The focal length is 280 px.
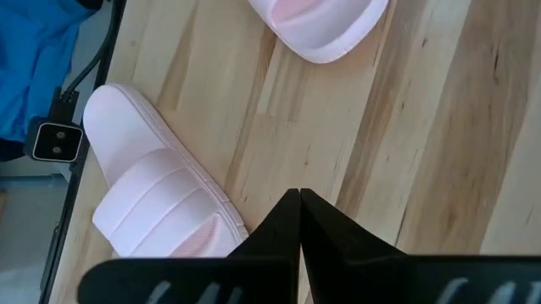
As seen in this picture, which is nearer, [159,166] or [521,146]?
[521,146]

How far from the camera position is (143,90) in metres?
0.31

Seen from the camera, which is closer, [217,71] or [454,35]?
[454,35]

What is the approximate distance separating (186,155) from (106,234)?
0.09m

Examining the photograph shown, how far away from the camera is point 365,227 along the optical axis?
18.9 cm

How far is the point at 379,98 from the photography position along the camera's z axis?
7.61 inches

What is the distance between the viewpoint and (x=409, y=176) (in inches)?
7.05

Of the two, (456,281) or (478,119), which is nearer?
(456,281)

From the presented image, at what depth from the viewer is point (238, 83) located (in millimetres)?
252

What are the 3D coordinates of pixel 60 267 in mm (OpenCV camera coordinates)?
(-270, 148, 354)

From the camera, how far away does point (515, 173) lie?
6.03 inches

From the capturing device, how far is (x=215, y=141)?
0.843 ft

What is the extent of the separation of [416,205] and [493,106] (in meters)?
0.07

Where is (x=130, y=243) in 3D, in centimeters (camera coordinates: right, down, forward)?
(-10.9, 7.1, 21.4)

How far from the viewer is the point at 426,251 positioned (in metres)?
0.17

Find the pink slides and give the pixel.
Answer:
(161, 195)

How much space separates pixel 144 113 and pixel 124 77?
0.10 m

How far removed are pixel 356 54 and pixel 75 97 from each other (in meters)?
0.33
